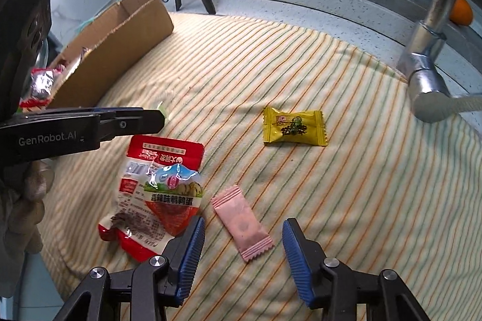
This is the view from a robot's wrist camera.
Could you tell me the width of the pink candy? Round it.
Best guess: 2 cm.
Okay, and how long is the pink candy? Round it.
I'd put the pink candy at 5 cm.
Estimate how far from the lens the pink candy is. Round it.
Estimated at 14 cm.
